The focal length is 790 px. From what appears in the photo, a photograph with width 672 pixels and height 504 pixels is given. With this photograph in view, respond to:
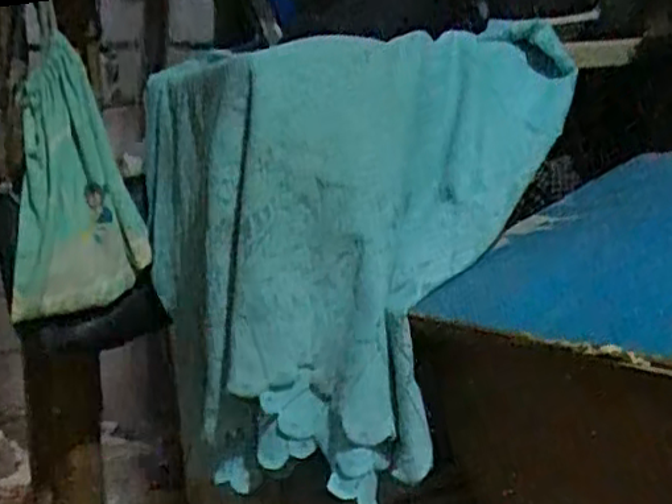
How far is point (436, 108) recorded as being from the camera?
2.579 ft

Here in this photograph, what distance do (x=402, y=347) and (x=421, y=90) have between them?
28.9cm

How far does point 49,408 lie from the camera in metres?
1.024

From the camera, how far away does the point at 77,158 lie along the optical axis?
95.9 centimetres

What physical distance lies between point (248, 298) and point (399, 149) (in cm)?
21.4

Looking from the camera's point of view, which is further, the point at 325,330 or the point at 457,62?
the point at 457,62

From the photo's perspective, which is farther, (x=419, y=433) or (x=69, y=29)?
(x=69, y=29)

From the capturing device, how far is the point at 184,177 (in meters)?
0.904

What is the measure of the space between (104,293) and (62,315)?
6.9 centimetres

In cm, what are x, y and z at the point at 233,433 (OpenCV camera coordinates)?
(-9.7, 17.1, 74.4)

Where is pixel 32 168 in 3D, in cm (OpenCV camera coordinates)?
(-37.0, -10.2, 95.3)

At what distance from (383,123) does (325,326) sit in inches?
9.38

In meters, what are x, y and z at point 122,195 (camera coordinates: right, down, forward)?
(-0.243, -0.064, 0.891)

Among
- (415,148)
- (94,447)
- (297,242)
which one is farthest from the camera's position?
(94,447)

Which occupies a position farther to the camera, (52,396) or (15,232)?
(52,396)

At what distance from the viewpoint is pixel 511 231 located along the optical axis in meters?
0.693

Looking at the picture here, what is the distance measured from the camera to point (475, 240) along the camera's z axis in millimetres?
682

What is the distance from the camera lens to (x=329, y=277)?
0.662m

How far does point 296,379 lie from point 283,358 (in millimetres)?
21

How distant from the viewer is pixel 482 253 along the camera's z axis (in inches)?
26.64

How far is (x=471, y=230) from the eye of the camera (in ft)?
2.227

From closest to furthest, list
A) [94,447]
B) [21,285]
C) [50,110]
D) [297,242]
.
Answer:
[297,242] → [21,285] → [50,110] → [94,447]

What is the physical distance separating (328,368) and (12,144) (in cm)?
59.5
